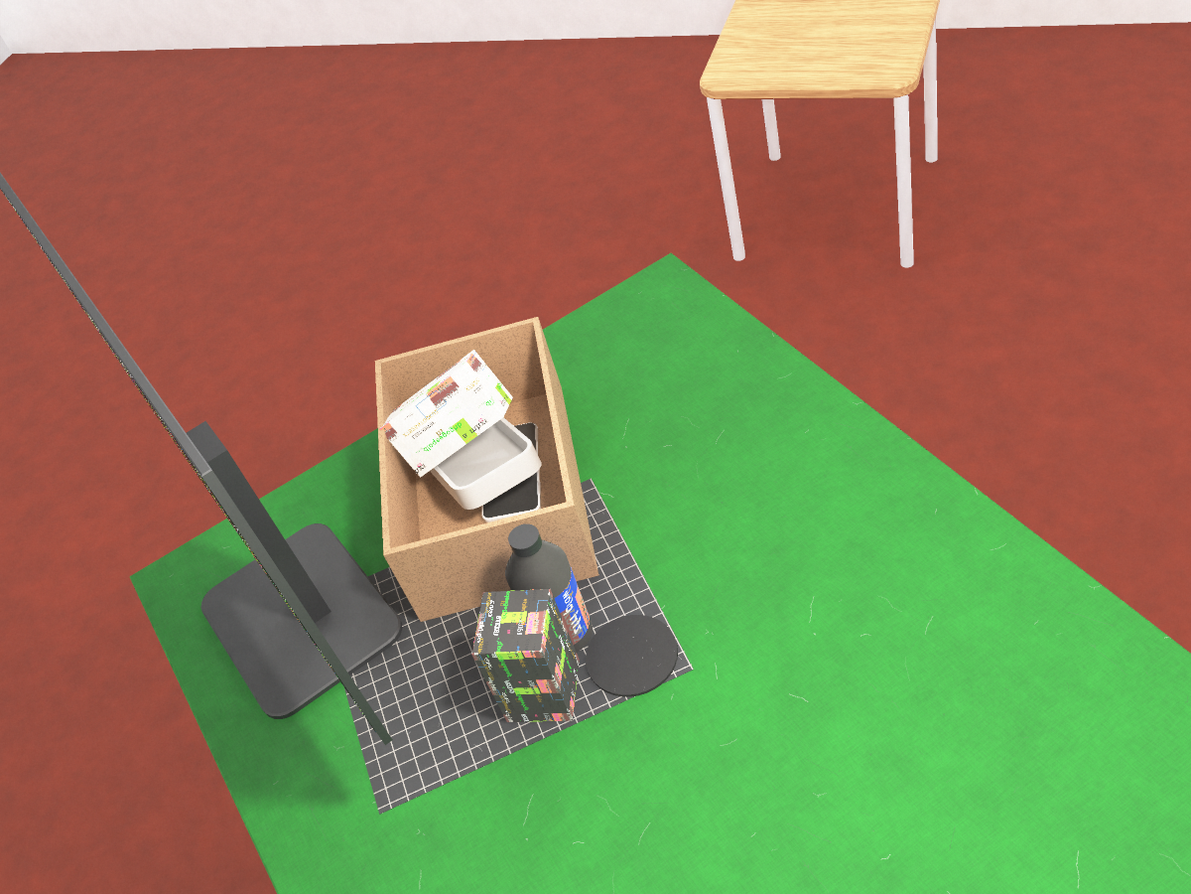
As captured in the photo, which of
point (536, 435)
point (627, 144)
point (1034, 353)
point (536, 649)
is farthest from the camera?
point (627, 144)

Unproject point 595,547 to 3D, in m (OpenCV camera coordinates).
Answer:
(0.001, 0.110, 1.355)

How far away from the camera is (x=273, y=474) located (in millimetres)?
2700

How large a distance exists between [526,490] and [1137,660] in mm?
660

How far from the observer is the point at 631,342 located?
1.56 meters

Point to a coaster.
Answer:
[631,656]

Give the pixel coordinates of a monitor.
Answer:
[247,592]

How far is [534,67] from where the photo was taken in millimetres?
3623

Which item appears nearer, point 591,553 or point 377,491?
point 591,553

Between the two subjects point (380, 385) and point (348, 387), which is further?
point (348, 387)

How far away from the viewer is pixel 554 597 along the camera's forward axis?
3.927 ft

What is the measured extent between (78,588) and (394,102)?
1.76 metres

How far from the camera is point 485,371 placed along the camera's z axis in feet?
4.57

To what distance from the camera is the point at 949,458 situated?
2.33 metres

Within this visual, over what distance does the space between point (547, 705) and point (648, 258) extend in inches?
73.46

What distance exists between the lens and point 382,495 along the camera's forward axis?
130.9 centimetres

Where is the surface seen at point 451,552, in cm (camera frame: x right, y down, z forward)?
(-14.8, 10.8, 126.5)

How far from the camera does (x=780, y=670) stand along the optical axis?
120.5 centimetres

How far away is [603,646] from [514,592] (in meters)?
0.14
